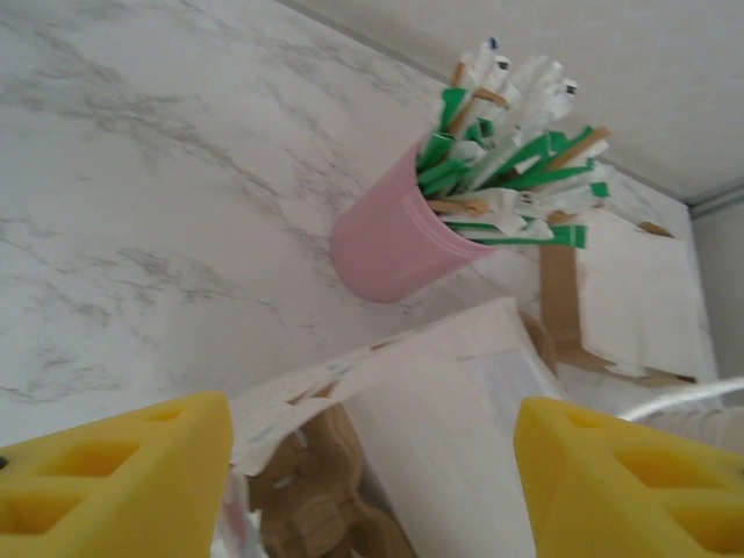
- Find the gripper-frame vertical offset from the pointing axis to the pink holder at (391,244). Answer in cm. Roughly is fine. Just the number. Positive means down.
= 8
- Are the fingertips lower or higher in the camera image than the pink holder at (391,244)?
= lower
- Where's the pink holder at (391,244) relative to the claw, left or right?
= right
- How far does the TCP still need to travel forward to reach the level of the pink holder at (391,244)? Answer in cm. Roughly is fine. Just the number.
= 26
